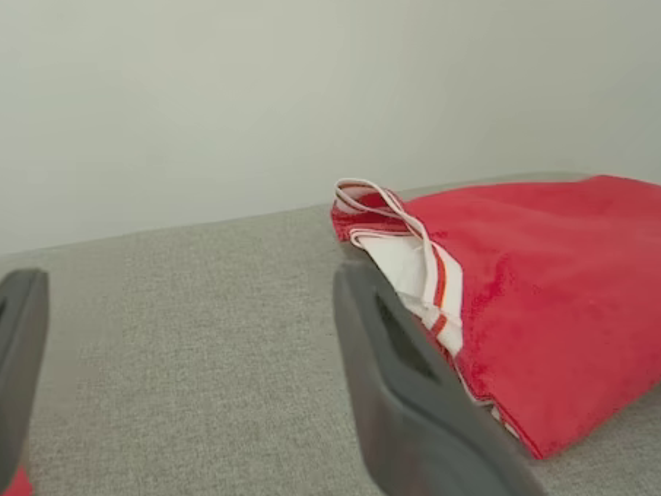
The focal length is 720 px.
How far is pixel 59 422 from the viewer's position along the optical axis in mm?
277

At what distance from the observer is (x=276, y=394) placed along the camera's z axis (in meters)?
0.293

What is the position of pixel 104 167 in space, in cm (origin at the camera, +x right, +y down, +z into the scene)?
(-19.6, -7.2, 60.6)

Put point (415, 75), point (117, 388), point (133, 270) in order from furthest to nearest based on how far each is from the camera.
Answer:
point (415, 75) > point (133, 270) > point (117, 388)

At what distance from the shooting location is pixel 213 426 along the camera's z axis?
10.83 inches

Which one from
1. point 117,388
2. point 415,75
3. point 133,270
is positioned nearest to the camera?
point 117,388

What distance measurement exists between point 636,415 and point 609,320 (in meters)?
0.040

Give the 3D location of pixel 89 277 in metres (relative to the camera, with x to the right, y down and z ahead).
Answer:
(-0.137, 0.016, 0.395)

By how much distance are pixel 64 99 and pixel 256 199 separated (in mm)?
187

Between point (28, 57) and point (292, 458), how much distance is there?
1.443 ft

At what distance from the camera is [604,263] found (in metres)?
0.307

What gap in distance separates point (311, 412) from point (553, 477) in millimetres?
88

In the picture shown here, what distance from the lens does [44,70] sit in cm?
56.3

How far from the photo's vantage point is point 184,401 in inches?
11.32

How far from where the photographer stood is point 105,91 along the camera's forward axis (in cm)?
58.1

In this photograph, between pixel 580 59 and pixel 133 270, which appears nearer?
pixel 133 270

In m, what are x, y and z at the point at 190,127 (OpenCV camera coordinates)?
(-0.120, -0.105, 0.610)

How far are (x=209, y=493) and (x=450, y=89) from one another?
0.484 meters

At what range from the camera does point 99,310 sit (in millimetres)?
358

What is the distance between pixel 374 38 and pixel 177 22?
0.165 metres

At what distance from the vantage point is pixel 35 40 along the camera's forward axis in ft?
1.812
